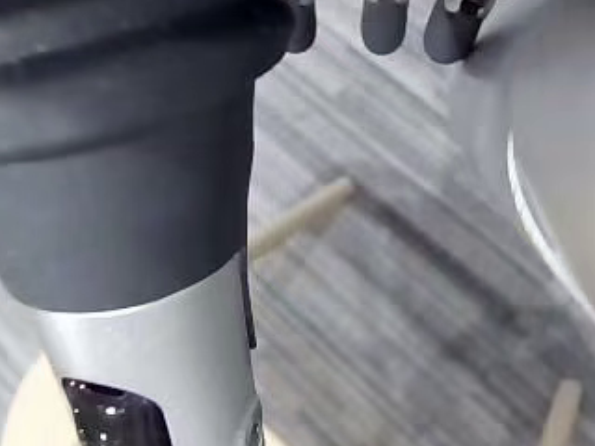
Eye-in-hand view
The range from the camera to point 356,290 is 31 inches.
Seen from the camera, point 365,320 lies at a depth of 31 inches.
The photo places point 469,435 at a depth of 30 inches.
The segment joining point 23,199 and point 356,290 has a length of 29 inches.
